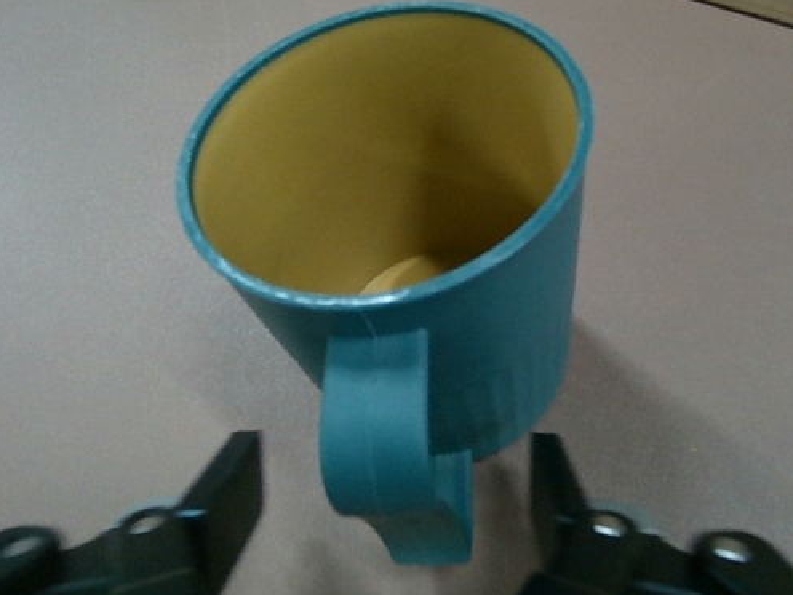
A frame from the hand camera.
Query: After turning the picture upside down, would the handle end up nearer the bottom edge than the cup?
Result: No
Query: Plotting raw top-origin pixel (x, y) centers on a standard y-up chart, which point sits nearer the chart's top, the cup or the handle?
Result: The handle
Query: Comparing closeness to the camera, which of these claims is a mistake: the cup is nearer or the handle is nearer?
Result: The cup is nearer
